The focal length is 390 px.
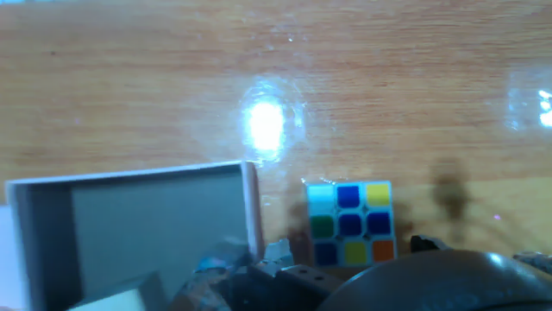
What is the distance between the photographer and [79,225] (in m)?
0.309

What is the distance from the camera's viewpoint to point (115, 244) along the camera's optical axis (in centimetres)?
30.9

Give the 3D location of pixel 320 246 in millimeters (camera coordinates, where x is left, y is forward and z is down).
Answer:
(-25, 256, 58)

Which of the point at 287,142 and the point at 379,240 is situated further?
the point at 287,142

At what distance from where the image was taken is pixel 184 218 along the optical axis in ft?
1.017

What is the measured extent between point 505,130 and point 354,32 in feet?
0.472

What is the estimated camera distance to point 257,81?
0.311 metres

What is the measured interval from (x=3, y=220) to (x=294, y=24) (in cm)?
26.0

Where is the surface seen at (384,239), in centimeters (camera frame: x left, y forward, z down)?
(-6.7, 25.6, 5.3)

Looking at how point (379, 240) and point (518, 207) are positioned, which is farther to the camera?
point (518, 207)

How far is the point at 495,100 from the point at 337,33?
5.39 inches

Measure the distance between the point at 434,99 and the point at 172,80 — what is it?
0.209m

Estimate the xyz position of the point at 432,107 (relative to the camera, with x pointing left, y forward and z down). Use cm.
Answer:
(-12.0, 31.3, -4.0)

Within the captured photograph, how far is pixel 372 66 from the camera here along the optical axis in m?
0.312

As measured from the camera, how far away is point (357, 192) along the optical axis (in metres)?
0.256

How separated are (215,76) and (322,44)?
0.292 ft

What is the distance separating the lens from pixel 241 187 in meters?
0.310

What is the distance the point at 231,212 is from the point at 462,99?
20.5 cm

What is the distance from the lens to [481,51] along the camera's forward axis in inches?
12.30

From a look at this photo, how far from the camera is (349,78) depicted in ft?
1.023

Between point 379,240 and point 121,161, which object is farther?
point 121,161
